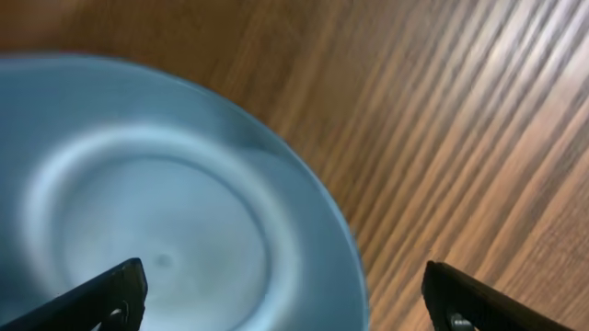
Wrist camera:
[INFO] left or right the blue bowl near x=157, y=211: left
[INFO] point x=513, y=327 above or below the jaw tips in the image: below
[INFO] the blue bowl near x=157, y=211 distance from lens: 6 inches
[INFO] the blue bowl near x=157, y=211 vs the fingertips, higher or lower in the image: higher
